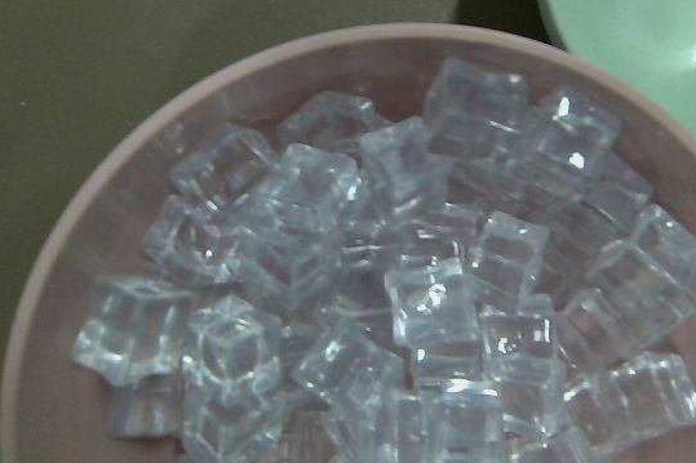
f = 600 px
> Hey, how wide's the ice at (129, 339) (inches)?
About 1 in
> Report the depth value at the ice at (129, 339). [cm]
About 17 cm
